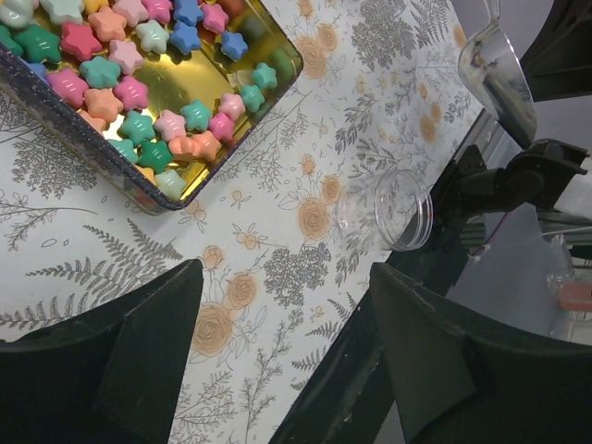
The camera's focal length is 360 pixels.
the spot at pixel column 259, row 324 → the candies at column 119, row 84 length - 215 millimetres
distance from camera to the candies at column 119, row 84 - 245 millimetres
deeper of the spot at pixel column 505, row 259 and the spot at pixel column 259, row 324 - The spot at pixel column 505, row 259
the spot at pixel column 212, row 341 camera distance - 289 millimetres
